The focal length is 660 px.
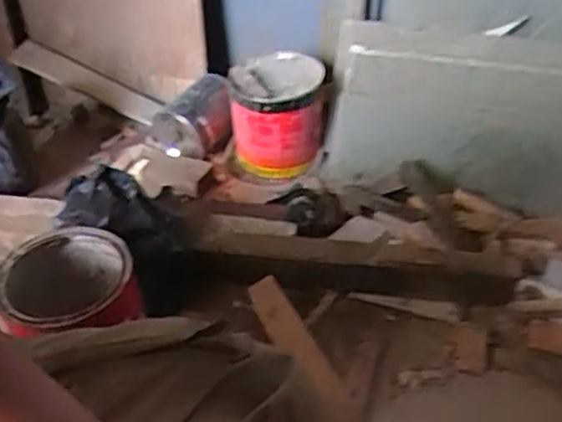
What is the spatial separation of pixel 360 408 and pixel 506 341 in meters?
0.199

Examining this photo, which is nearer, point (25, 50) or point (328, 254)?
point (328, 254)

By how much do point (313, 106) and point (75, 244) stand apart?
0.464m

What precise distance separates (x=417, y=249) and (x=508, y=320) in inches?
5.60

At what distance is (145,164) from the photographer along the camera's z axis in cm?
112.5

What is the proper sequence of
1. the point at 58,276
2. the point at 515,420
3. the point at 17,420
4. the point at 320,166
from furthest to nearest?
the point at 320,166 > the point at 58,276 > the point at 515,420 > the point at 17,420

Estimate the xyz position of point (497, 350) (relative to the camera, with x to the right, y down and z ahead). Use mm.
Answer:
(260, 167, 796)

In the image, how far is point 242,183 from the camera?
107.8 cm

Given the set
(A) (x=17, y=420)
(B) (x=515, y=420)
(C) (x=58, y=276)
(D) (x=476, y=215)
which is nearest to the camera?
(A) (x=17, y=420)

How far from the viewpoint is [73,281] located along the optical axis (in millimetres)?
820

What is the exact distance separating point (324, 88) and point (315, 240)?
29.9cm

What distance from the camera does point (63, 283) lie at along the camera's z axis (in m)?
0.825

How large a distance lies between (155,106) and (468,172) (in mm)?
573

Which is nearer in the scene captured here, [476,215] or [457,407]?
[457,407]

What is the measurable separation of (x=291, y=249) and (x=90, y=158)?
0.497 meters

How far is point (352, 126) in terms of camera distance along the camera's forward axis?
111.0 centimetres

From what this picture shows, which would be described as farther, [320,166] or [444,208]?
[320,166]

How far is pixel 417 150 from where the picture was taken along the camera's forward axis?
3.612 ft

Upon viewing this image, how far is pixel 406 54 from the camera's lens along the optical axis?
1034 mm

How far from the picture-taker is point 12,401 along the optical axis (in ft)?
0.791

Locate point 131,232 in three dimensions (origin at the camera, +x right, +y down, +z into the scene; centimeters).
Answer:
(-19.1, 2.7, 83.8)

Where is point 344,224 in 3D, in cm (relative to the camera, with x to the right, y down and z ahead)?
(9.7, 2.1, 100.1)

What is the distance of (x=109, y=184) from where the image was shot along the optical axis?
0.848 meters
